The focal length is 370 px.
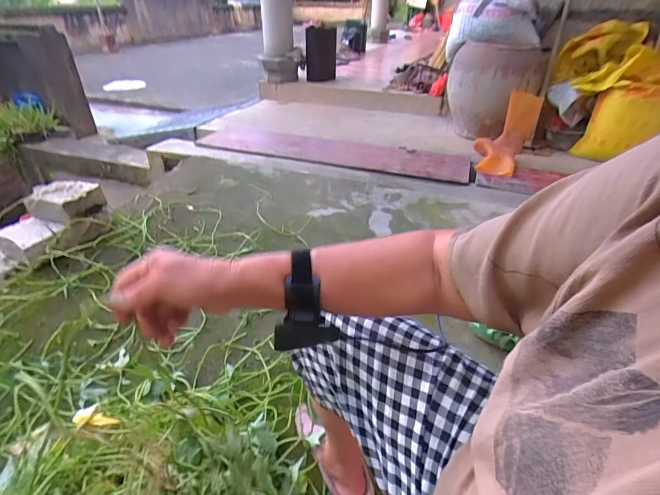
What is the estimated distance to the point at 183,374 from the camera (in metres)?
1.032

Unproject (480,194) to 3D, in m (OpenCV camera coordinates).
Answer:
(0.860, -0.305, 2.129)

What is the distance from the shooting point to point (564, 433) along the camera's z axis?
0.207 metres

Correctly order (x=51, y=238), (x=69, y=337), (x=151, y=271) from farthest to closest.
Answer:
(x=51, y=238) > (x=69, y=337) > (x=151, y=271)

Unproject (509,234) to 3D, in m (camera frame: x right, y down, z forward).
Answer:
(0.141, -0.011, 0.294)

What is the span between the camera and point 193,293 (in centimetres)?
37.3

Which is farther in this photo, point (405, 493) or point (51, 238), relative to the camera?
point (51, 238)

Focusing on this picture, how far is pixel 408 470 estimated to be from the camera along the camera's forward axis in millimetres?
435

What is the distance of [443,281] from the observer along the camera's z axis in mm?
374

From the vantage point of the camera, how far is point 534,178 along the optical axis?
7.770 feet

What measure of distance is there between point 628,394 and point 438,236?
0.757ft

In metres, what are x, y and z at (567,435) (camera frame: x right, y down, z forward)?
(0.131, 0.104, 0.205)

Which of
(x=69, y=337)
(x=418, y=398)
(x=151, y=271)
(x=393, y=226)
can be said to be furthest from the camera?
(x=393, y=226)

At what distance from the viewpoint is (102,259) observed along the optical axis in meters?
1.563

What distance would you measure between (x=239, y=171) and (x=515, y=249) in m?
2.295

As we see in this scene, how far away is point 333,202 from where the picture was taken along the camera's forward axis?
6.618ft

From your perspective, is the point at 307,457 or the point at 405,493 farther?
the point at 307,457

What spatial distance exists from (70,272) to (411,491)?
150.5cm

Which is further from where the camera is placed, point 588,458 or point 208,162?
point 208,162

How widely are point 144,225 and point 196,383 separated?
97.2cm

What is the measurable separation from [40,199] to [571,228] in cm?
192.8

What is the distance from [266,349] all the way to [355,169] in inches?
58.99

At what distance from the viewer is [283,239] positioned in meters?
1.646
